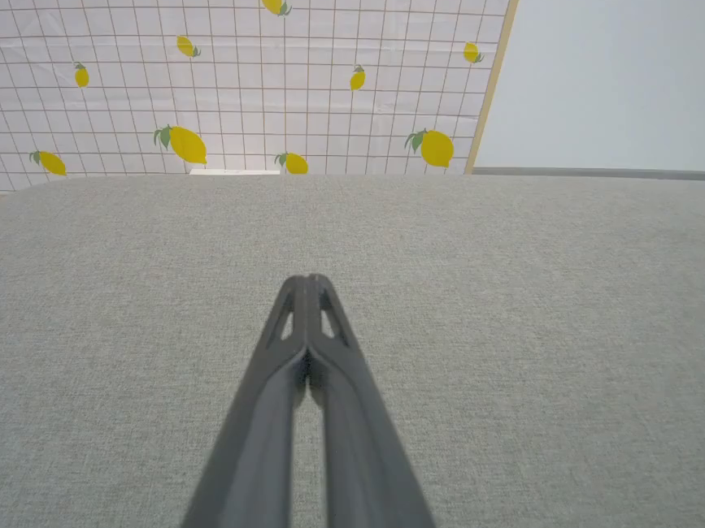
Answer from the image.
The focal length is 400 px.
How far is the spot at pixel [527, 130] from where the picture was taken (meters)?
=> Roughly 1.090 m.
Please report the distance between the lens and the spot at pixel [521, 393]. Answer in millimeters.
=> I'd say 225 mm.
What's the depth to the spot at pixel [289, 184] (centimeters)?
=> The spot at pixel [289, 184] sits about 40.9 cm away.
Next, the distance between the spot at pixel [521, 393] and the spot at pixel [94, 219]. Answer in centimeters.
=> Around 35.1 cm.
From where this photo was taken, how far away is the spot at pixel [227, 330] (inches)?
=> Around 9.4 in.
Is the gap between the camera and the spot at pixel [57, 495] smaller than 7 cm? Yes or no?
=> no
